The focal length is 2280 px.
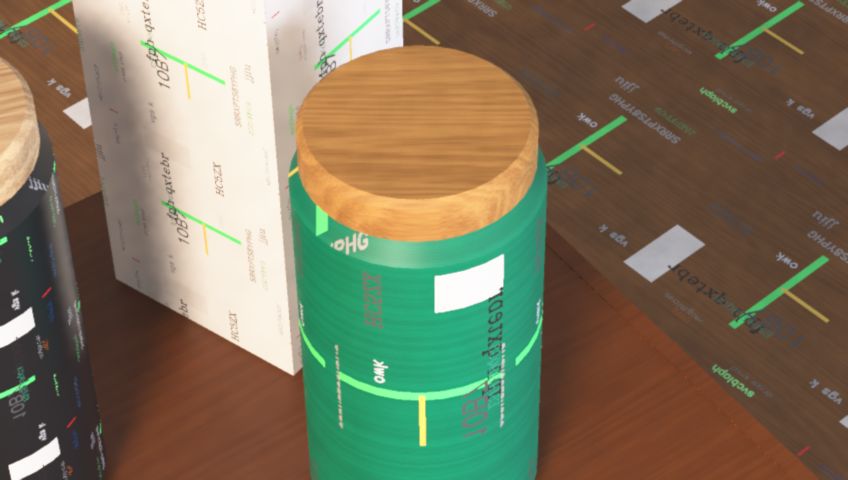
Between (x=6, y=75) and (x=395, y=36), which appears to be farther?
(x=395, y=36)

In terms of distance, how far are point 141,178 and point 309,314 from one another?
110mm

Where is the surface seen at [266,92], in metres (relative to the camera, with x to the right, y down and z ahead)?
(-0.044, -0.041, 0.640)

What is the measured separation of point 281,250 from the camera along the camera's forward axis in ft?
2.24

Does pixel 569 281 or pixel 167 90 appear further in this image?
pixel 569 281

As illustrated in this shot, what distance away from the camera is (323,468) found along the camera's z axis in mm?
666

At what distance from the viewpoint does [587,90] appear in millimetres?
1537

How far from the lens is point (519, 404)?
64.3 cm

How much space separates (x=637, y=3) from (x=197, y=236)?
0.93 m

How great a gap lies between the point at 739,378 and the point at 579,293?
62.4 cm

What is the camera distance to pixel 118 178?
2.348 feet

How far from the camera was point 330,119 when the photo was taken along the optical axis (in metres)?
0.59

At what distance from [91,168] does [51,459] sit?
33.60 inches

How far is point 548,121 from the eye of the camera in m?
1.52

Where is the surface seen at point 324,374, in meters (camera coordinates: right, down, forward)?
(-0.028, 0.037, 0.632)

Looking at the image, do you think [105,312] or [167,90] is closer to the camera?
[167,90]

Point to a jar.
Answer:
(419, 268)

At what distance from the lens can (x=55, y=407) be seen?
0.64 meters
